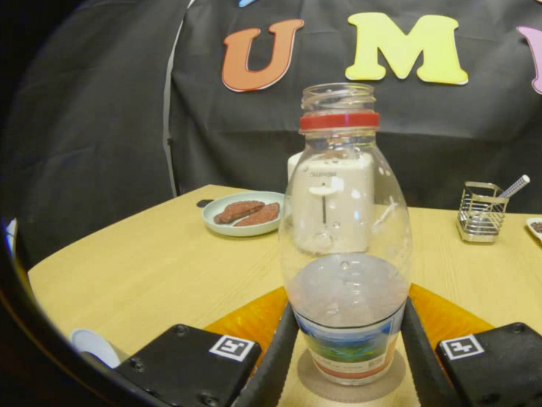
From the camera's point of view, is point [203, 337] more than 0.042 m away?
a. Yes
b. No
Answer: a
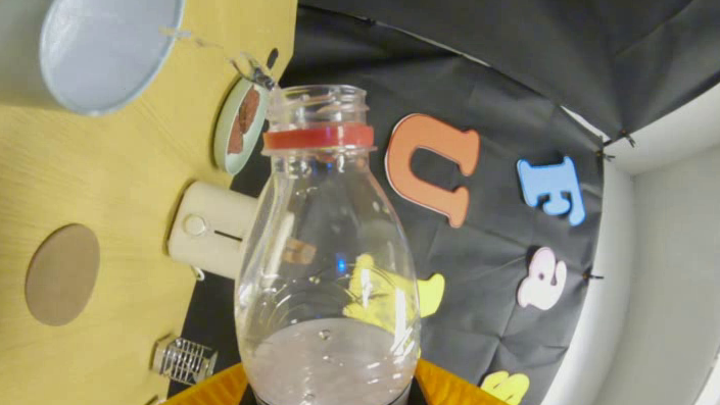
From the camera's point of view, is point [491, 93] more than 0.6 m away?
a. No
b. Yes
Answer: b
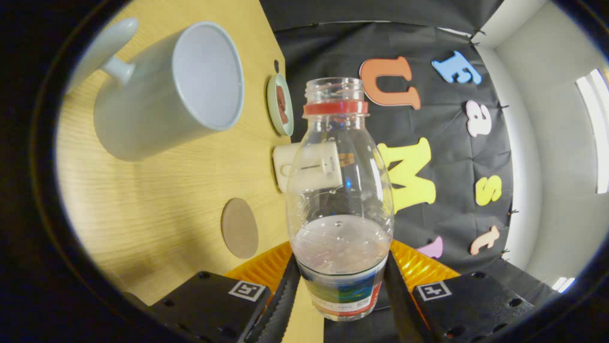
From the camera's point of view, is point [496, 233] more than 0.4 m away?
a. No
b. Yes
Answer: b
